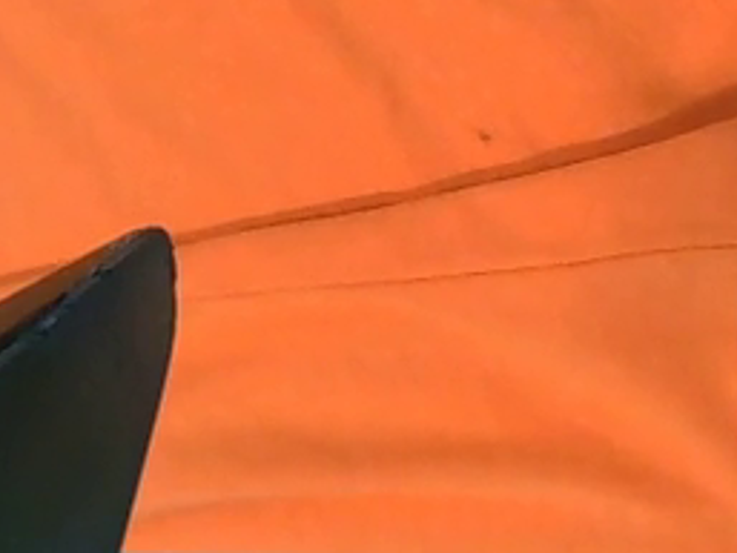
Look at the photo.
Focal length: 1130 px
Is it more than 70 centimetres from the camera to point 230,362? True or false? False
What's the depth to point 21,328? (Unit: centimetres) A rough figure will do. Point 21,328 sits 11 centimetres from the camera.
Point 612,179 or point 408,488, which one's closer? Comparing point 408,488 with point 612,179, the nearer to the camera is point 612,179.
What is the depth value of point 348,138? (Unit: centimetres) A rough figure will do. Point 348,138 lies at roughly 27 centimetres from the camera.
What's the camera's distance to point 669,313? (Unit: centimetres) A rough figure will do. The estimated depth of point 669,313 from the camera is 26 centimetres.
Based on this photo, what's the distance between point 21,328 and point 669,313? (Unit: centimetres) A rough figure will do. distance from point 21,328 to point 669,313 is roughly 18 centimetres
